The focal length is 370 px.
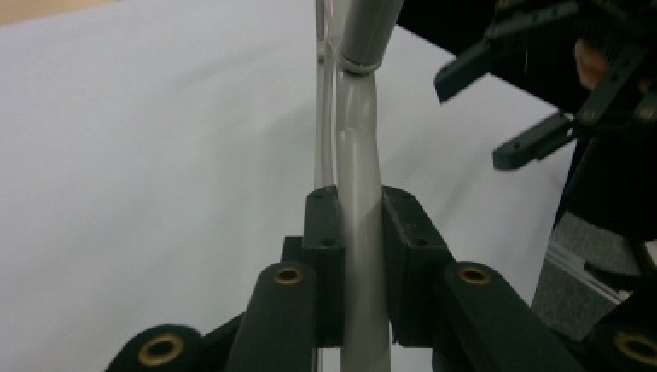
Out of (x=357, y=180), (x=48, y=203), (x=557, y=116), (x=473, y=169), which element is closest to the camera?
(x=357, y=180)

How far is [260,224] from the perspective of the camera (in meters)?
0.267

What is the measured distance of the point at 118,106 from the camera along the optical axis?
12.10 inches

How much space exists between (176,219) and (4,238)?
0.095 meters

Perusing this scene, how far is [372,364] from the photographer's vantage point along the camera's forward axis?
0.271ft

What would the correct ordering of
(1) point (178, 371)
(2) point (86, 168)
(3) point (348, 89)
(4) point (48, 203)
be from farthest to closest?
(2) point (86, 168) > (4) point (48, 203) > (3) point (348, 89) > (1) point (178, 371)

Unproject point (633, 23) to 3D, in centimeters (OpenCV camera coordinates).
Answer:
(15.9, -8.5, 19.3)

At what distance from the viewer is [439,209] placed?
1.058 ft

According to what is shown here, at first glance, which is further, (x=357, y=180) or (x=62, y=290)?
(x=62, y=290)

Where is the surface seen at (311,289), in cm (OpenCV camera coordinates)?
(-0.3, 1.8, 6.6)

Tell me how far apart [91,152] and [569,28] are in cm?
32.7

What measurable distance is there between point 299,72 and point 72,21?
0.754 feet

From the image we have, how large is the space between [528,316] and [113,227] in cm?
24.8

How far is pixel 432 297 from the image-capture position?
0.250 ft

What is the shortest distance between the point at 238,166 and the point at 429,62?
321 millimetres

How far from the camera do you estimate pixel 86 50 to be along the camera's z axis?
1.126 ft

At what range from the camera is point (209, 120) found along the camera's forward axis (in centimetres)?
32.3

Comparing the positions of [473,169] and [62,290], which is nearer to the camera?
[62,290]

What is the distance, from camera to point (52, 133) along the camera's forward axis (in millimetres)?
273

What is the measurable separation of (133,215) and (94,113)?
0.110m

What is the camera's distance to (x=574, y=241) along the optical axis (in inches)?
46.01

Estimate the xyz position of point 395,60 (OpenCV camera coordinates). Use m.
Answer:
(0.085, -0.159, 0.473)

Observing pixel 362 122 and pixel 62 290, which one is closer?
pixel 362 122
